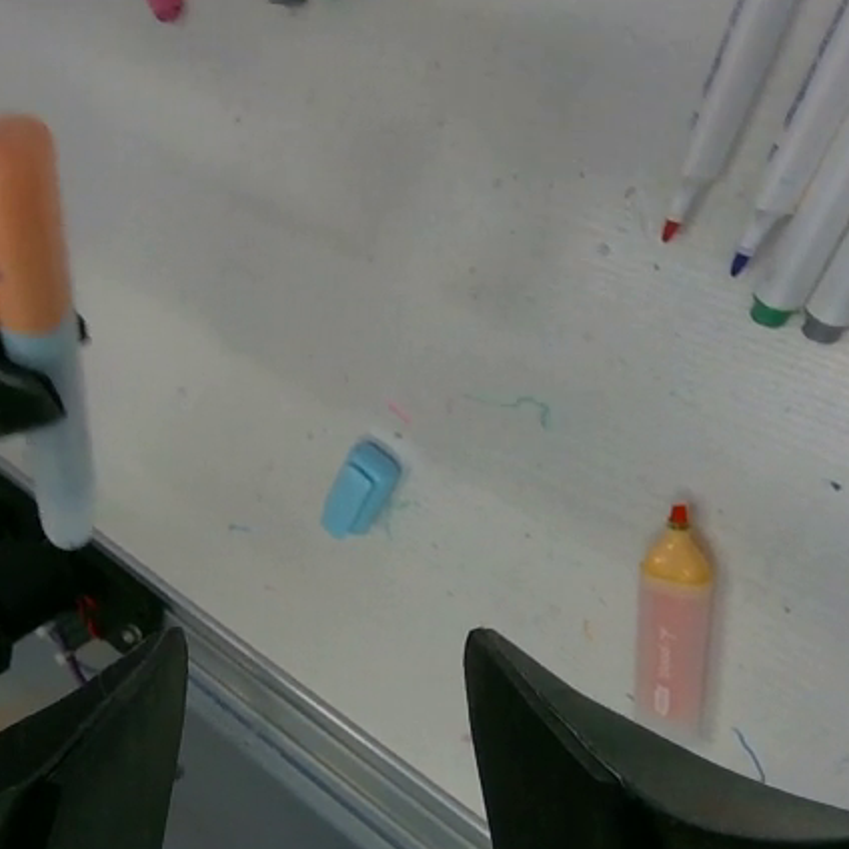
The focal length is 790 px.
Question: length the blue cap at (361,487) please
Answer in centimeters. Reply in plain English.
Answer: Measured along its longest side, the blue cap at (361,487) is about 4.8 cm.

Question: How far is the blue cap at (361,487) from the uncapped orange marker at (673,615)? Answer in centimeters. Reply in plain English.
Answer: The actual distance between the blue cap at (361,487) and the uncapped orange marker at (673,615) is close to 13.1 cm.

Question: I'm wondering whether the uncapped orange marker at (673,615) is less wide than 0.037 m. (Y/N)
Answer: Y

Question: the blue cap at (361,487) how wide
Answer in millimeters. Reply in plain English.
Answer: From the image, the width of the blue cap at (361,487) is estimated at 26 mm.

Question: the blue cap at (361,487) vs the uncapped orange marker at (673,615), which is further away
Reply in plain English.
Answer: In terms of distance to the camera, between the blue cap at (361,487) and the uncapped orange marker at (673,615) the larger belongs to the blue cap.

